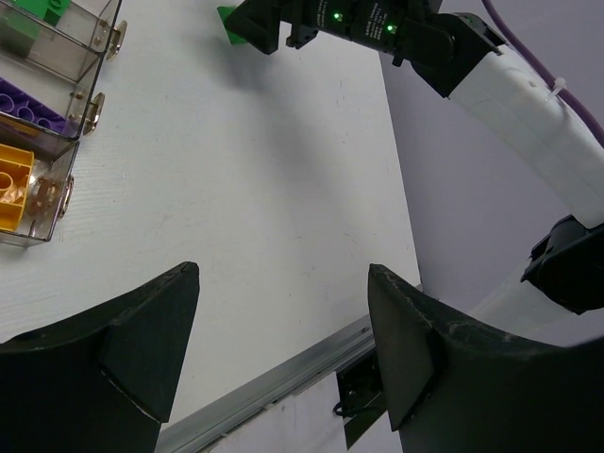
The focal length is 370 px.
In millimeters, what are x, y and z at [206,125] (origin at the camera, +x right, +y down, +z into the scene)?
(-106, -124, 441)

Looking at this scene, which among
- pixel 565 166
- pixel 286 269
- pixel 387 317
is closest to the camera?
pixel 387 317

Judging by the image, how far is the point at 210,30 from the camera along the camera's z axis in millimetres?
463

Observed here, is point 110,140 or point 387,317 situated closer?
point 387,317

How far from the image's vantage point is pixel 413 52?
0.352 m

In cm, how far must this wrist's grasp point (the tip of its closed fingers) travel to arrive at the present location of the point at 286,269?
36.2

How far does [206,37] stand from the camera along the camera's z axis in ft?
1.495

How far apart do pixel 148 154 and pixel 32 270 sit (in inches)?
6.05

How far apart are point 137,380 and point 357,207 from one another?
581 mm

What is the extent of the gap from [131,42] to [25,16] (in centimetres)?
12.6

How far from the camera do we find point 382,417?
635mm

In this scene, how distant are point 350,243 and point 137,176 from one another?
36.3 cm

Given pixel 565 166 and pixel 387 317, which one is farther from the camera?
pixel 565 166

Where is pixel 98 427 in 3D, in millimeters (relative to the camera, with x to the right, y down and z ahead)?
(-41, 41, 76)

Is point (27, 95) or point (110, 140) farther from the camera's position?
point (110, 140)

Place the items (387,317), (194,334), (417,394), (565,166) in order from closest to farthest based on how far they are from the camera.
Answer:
(417,394) < (387,317) < (565,166) < (194,334)

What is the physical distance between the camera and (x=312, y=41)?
61.4 centimetres

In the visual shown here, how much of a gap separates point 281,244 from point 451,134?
1.568ft

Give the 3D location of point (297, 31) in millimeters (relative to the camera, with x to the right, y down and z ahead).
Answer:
(3, -218, 404)

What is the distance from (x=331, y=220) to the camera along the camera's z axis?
1.945 ft

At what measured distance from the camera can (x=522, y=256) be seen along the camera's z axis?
71.0cm

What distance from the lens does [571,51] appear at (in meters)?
0.621

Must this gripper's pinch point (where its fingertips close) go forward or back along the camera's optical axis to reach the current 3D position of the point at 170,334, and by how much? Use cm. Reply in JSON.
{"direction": "back", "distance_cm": 3.3}

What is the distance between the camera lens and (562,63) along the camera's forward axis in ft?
2.065

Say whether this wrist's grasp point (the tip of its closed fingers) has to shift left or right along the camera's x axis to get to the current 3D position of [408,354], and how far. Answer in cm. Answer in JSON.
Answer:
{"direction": "right", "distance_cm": 3.5}

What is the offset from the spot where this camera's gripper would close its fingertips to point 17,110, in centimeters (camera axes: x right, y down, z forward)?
(-20.7, -10.8, 13.1)

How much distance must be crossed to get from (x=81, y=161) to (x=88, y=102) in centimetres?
7.2
